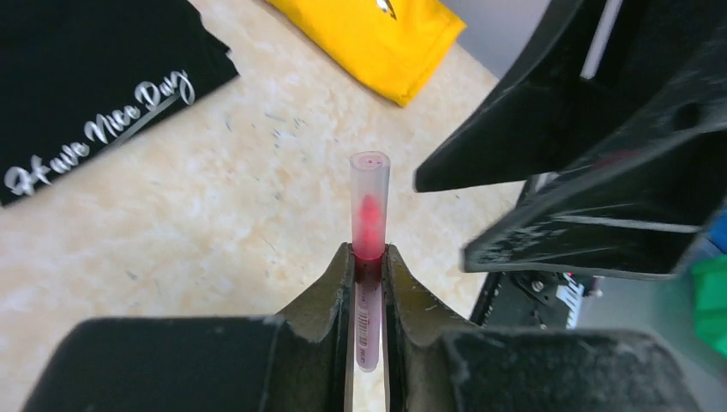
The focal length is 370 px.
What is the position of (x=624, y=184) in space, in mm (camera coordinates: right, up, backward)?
(88, 7, -126)

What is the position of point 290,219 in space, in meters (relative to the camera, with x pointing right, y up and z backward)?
(-0.086, -0.014, -0.402)

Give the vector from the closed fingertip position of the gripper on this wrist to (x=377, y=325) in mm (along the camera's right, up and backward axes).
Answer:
(3, -31, -5)

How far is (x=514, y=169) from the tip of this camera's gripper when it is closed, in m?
0.091

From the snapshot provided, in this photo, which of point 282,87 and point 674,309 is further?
point 674,309

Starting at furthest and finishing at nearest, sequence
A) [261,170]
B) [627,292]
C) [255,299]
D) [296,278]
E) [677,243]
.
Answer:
[627,292] > [261,170] > [296,278] > [255,299] > [677,243]

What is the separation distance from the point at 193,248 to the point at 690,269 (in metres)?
0.820

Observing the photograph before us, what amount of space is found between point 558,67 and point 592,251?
8.0 centimetres

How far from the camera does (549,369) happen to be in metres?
0.032

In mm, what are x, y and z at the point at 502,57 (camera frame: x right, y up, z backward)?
(247, 274, -682)

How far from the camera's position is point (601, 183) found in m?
0.122

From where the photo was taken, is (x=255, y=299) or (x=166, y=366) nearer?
(x=166, y=366)

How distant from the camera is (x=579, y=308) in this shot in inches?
20.30

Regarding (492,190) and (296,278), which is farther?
(492,190)

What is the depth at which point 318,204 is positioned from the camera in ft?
1.387

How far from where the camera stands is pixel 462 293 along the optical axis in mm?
454

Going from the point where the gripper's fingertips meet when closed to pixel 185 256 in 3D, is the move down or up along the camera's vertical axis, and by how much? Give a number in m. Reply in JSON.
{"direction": "down", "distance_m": 0.028}

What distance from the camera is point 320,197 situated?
0.427 m

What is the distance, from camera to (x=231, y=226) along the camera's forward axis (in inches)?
14.71

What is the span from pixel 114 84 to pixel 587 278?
2.102 feet

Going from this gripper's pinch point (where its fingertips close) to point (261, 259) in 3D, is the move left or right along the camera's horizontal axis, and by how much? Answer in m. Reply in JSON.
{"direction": "left", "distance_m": 0.109}

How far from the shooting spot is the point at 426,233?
467mm

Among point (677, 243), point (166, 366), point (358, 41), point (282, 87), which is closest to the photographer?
point (166, 366)

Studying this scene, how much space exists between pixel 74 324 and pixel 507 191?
20.90 inches

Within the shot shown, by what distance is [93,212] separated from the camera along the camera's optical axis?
32.9cm

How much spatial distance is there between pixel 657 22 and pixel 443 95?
464 millimetres

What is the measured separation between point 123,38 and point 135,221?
0.190 metres
